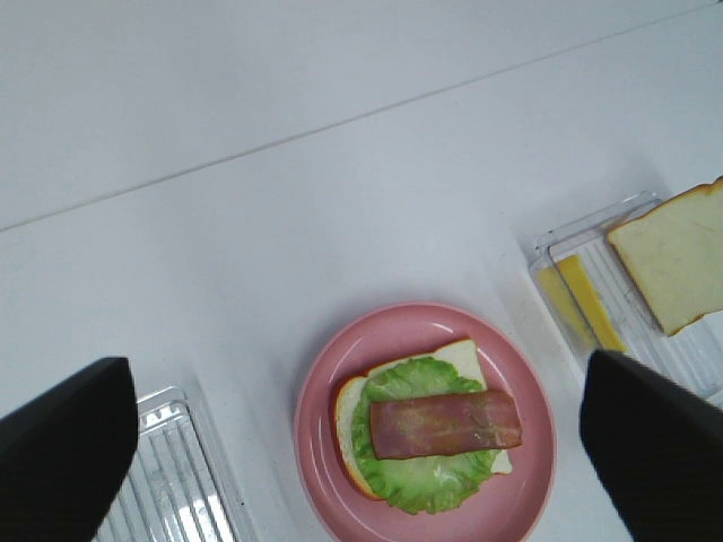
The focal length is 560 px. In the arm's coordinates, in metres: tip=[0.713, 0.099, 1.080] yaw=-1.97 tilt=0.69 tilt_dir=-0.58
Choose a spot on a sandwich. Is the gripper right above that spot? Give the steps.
Sandwich: pixel (425, 434)
Spot straight below the gripper: (283, 416)
Offset right in the image ≈ 0.108 m
Offset up in the image ≈ -0.012 m
Image right, in the arm's axes = (cos(yaw), sin(yaw)) = (cos(-1.97), sin(-1.97)) = (-0.389, -0.921)
Image up, in the arm's axes = (-sin(yaw), cos(yaw)) = (0.921, -0.389)
Move = offset right × image right + offset up × image up = 0.108 × (-0.389, -0.921) + (-0.012) × (0.921, -0.389) = (-0.053, -0.095) m
Target = tip + move = (0.713, 0.099) + (-0.053, -0.095) = (0.660, 0.004) m
Length of the move = √((-0.053)² + (-0.095)²) = 0.109 m
Lined up (within 0.02 m)? 0.109 ≥ 0.02, so no
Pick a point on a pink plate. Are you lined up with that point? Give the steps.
Pink plate: pixel (501, 514)
Spot straight below the gripper: (283, 416)
Offset right in the image ≈ 0.175 m
Offset up in the image ≈ -0.072 m
Image right, in the arm's axes = (cos(yaw), sin(yaw)) = (cos(-1.97), sin(-1.97)) = (-0.389, -0.921)
Image up, in the arm's axes = (-sin(yaw), cos(yaw)) = (0.921, -0.389)
Move = offset right × image right + offset up × image up = 0.175 × (-0.389, -0.921) + (-0.072) × (0.921, -0.389) = (-0.134, -0.133) m
Target = tip + move = (0.713, 0.099) + (-0.134, -0.133) = (0.579, -0.034) m
Length of the move = √((-0.134)² + (-0.133)²) = 0.189 m
Lined up (within 0.02 m)? 0.189 ≥ 0.02, so no
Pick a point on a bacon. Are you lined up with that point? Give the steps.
Bacon: pixel (460, 422)
Spot straight below the gripper: (283, 416)
Offset right in the image ≈ 0.137 m
Offset up in the image ≈ -0.003 m
Image right, in the arm's axes = (cos(yaw), sin(yaw)) = (cos(-1.97), sin(-1.97)) = (-0.389, -0.921)
Image up, in the arm's axes = (-sin(yaw), cos(yaw)) = (0.921, -0.389)
Move = offset right × image right + offset up × image up = 0.137 × (-0.389, -0.921) + (-0.003) × (0.921, -0.389) = (-0.056, -0.125) m
Target = tip + move = (0.713, 0.099) + (-0.056, -0.125) = (0.657, -0.026) m
Length of the move = √((-0.056)² + (-0.125)²) = 0.137 m
Lined up (within 0.02 m)? 0.137 ≥ 0.02, so no
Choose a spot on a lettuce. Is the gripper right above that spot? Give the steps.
Lettuce: pixel (435, 484)
Spot straight below the gripper: (283, 416)
Offset right in the image ≈ 0.117 m
Offset up in the image ≈ -0.048 m
Image right, in the arm's axes = (cos(yaw), sin(yaw)) = (cos(-1.97), sin(-1.97)) = (-0.389, -0.921)
Image up, in the arm's axes = (-sin(yaw), cos(yaw)) = (0.921, -0.389)
Move = offset right × image right + offset up × image up = 0.117 × (-0.389, -0.921) + (-0.048) × (0.921, -0.389) = (-0.090, -0.089) m
Target = tip + move = (0.713, 0.099) + (-0.090, -0.089) = (0.623, 0.010) m
Length of the move = √((-0.090)² + (-0.089)²) = 0.127 m
Lined up (within 0.02 m)? 0.127 ≥ 0.02, so no
